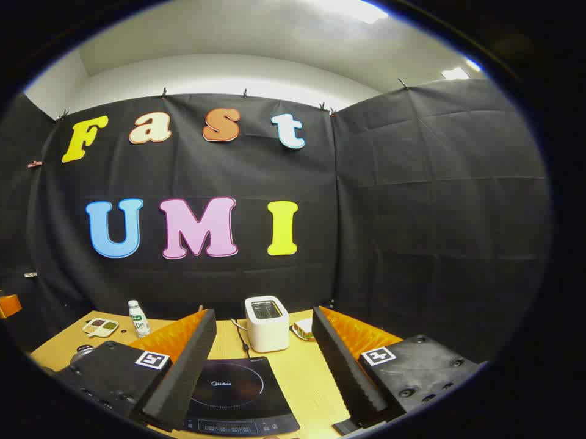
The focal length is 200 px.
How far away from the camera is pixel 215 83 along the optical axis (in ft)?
3.096

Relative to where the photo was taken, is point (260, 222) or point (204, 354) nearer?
point (204, 354)

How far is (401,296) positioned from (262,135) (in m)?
1.256

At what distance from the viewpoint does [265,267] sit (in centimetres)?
102.1

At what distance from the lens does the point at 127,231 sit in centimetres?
69.5

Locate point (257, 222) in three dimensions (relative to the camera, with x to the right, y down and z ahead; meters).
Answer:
(-0.185, 0.020, 1.017)

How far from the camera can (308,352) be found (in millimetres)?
511

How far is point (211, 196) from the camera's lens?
91.7cm

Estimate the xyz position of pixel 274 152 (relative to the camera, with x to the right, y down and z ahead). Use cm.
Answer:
(-9.8, -45.1, 109.6)

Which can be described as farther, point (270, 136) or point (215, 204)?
point (270, 136)

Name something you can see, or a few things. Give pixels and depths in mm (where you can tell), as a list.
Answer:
- small drink bottle (138, 318): 445 mm
- black induction cooktop (237, 393)
- white toaster (267, 323): 510 mm

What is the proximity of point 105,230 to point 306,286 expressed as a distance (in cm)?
117.6

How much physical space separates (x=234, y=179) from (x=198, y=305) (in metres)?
0.774

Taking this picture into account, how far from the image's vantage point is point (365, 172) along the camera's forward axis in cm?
109.8

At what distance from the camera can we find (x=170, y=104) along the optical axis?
810 millimetres

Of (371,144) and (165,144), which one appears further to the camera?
(371,144)

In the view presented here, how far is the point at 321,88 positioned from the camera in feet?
4.341

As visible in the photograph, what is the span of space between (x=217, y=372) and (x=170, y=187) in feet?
2.993
